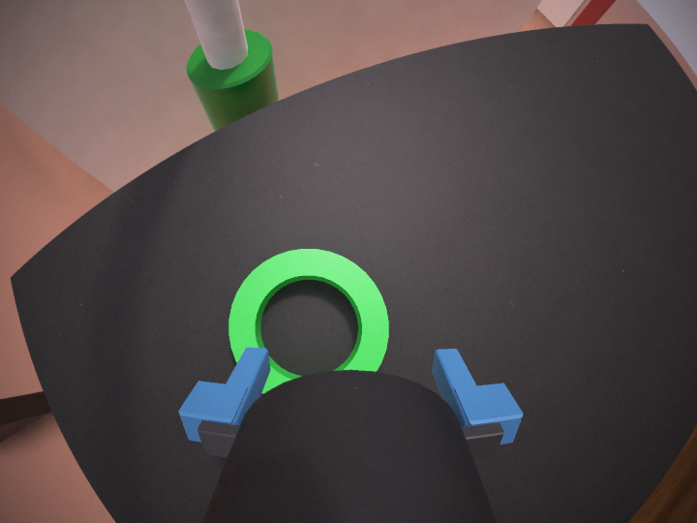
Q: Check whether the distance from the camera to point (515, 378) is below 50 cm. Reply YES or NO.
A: YES.
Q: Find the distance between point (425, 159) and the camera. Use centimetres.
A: The depth is 28.6 cm.
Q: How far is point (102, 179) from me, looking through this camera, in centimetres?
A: I'd estimate 59.1 cm.
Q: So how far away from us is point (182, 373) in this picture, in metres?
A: 0.233 m, roughly.
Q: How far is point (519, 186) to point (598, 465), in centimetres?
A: Close to 32.9 cm.
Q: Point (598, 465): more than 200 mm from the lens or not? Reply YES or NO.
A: YES.
